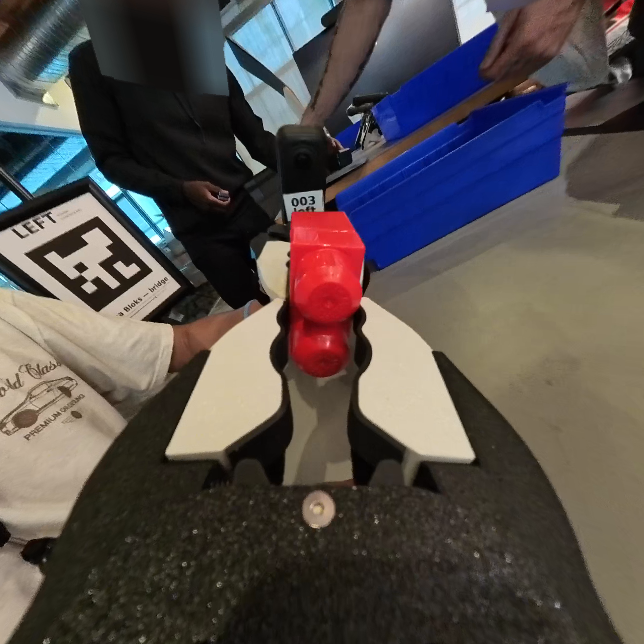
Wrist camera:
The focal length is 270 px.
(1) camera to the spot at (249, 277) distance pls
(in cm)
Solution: Approximately 112.2 cm.
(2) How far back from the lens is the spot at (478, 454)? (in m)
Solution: Approximately 0.062 m.
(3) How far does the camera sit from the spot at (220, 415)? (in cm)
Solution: Approximately 7.1 cm.
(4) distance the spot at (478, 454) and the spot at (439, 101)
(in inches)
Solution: Approximately 35.2 in.
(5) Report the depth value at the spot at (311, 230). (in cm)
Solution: Approximately 12.5 cm.
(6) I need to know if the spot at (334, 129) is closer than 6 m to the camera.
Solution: Yes.
